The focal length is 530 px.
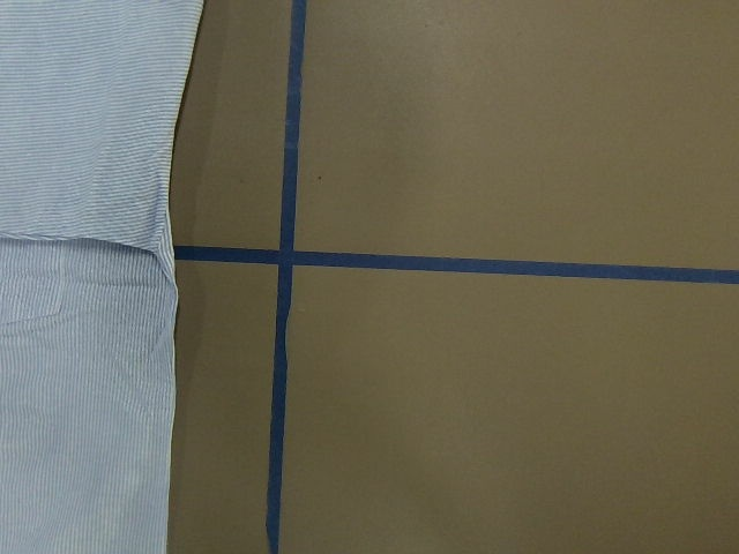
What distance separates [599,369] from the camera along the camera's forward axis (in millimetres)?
383

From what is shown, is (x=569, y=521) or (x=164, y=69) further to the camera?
(x=569, y=521)

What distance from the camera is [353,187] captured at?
0.376 meters

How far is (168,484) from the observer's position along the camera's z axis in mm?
375

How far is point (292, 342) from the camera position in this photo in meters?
0.377

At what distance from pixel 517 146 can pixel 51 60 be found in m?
0.329

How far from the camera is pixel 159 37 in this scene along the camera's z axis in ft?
1.168

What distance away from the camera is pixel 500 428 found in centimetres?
38.2

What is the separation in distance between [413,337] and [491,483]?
4.67 inches

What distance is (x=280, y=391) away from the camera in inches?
14.85

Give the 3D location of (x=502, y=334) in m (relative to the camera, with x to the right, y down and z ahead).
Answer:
(0.094, 0.042, 0.381)

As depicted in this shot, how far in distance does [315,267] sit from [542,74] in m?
0.210

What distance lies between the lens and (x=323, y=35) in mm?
373

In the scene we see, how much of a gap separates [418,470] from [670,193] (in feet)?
0.879

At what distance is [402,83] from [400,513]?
0.305m

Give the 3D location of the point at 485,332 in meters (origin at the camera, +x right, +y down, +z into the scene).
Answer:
(0.082, 0.041, 0.380)

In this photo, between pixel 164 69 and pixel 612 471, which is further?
pixel 612 471

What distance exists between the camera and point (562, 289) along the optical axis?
381 millimetres

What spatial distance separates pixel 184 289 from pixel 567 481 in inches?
12.04

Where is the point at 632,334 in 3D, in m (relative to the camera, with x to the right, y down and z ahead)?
(0.188, 0.042, 0.384)
